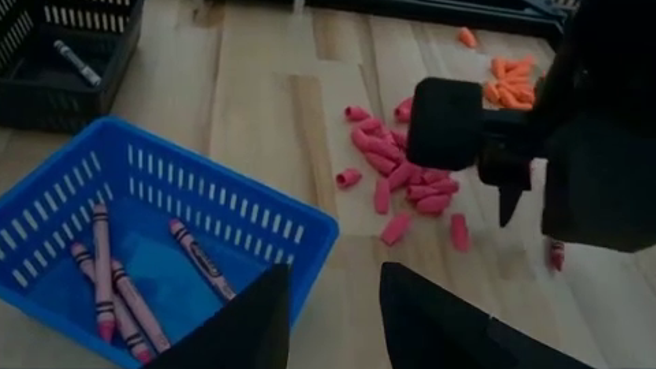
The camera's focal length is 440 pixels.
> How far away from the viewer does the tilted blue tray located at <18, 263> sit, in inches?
It's about 8.5 in away.
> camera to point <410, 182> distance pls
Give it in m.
0.342 m, roughly.
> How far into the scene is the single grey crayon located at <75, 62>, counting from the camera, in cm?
It's about 34.8 cm away.
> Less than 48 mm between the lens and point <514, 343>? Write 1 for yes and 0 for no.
0
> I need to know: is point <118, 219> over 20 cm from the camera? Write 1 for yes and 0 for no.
1
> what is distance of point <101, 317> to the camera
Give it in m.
Depth: 0.211 m.
